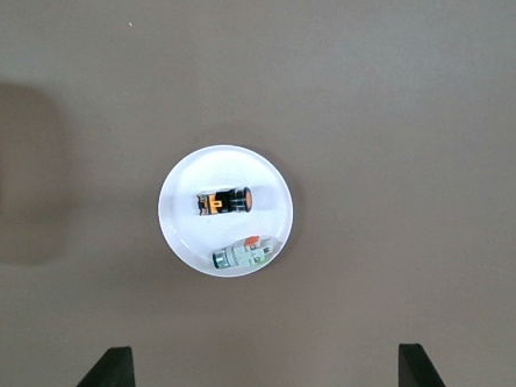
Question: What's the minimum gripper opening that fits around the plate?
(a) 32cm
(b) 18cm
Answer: (b)

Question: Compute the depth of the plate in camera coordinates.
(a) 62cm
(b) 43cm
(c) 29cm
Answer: (a)

